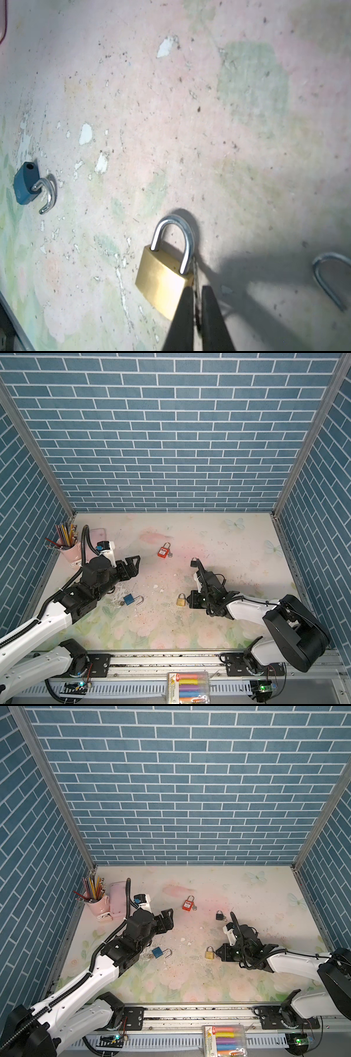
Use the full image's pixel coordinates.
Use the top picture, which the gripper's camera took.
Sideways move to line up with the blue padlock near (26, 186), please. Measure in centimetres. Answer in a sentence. Measured sideways from the fingers, the position of the blue padlock near (26, 186) is 18.2 cm to the left.
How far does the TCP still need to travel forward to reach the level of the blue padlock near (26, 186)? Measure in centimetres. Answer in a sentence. Along the tool axis, the blue padlock near (26, 186) sits beyond the tool tip by 13.3 cm.
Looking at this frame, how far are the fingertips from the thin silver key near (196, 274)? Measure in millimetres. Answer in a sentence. The distance from the fingertips to the thin silver key near (196, 274) is 16 mm.
